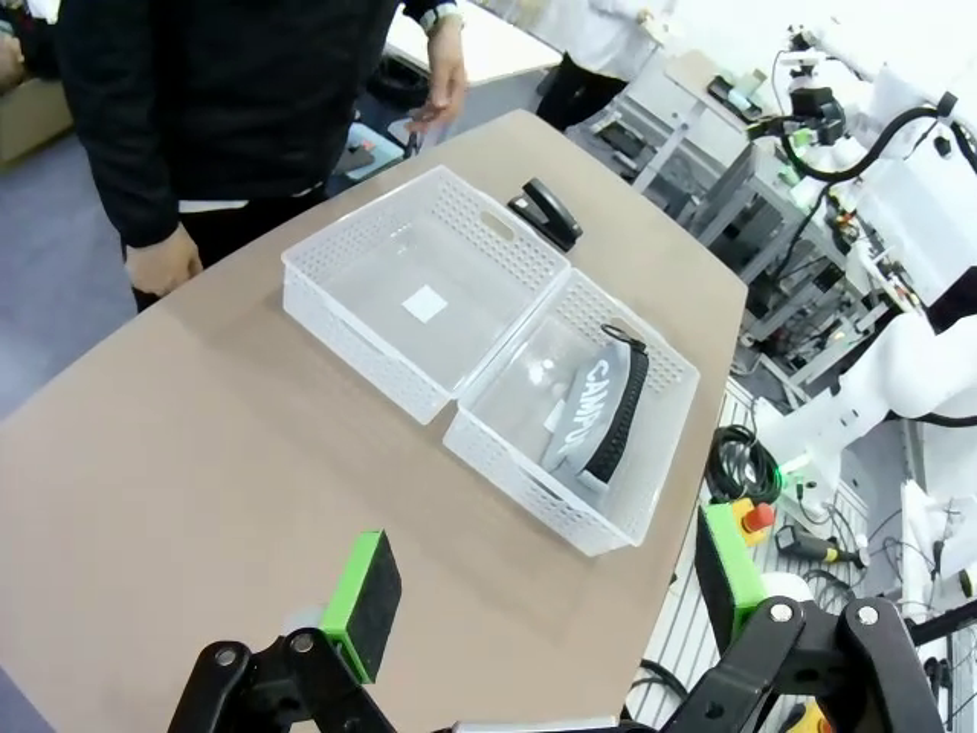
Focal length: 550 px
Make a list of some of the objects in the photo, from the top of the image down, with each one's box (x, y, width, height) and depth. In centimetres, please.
white plastic basket: [282, 166, 287, 259], 63.8 cm
white plastic basket: [444, 270, 255, 286], 58.2 cm
black coiled cable: [705, 425, 77, 79], 90.5 cm
red emergency stop button: [742, 504, 33, 29], 74.6 cm
black coiled cable: [640, 658, 50, 43], 63.0 cm

